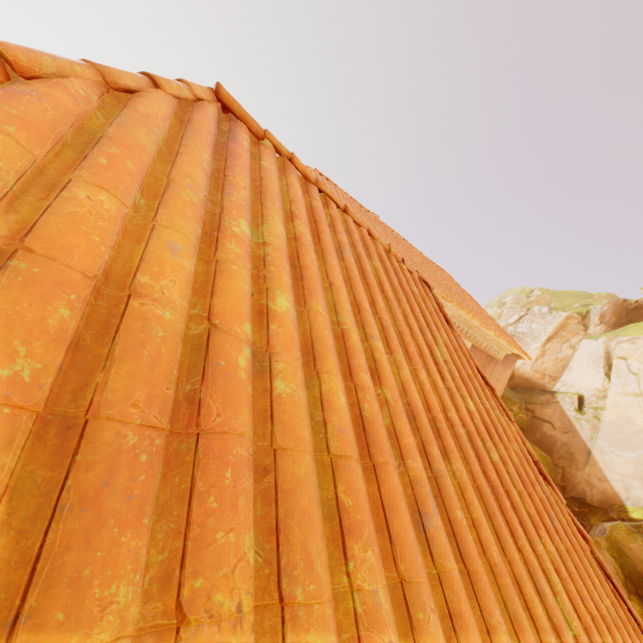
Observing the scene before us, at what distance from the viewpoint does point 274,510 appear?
92 centimetres

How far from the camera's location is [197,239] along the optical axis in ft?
4.38

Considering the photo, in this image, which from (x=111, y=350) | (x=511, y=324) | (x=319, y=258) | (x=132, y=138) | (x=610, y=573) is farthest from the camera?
(x=511, y=324)

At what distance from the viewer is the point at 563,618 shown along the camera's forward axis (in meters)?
1.87

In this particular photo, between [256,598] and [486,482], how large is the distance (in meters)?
1.93

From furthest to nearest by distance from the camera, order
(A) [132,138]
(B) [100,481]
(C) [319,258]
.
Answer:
(C) [319,258] → (A) [132,138] → (B) [100,481]

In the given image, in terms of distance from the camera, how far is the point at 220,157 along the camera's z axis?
6.61 feet

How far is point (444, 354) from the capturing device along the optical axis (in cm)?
309

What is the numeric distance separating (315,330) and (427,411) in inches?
40.8

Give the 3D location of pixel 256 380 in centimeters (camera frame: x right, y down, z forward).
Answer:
(-24, 22, 118)

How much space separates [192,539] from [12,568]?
0.99 ft

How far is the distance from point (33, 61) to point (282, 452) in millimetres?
1633

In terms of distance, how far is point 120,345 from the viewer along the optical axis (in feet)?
2.77

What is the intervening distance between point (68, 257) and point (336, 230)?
7.18 ft

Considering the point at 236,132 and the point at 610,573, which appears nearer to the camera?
the point at 236,132

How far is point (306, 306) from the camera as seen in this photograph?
1.69m

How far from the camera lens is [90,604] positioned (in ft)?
1.78

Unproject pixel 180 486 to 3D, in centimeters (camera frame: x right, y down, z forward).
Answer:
(-35, 41, 79)

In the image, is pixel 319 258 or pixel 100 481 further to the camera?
pixel 319 258

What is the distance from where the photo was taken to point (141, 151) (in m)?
1.36

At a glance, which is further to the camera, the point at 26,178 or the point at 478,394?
the point at 478,394

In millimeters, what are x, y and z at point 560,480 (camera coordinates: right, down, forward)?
(9654, 6443, 13008)

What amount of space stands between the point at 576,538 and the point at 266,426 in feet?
11.4
